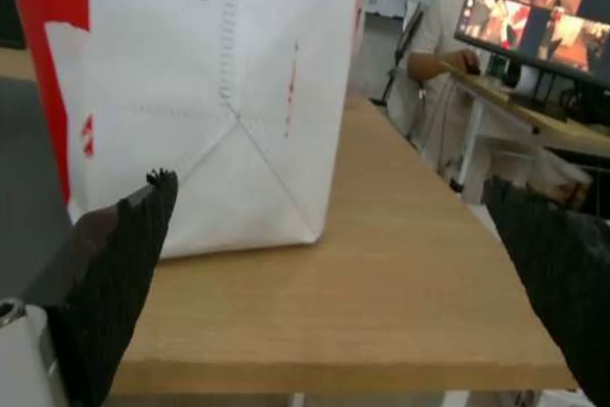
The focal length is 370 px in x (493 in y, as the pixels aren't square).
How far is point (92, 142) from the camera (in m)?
0.26
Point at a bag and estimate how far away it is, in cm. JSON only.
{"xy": [189, 33], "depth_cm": 26.0}
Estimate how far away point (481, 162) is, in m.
1.65
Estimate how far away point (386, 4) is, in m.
2.91
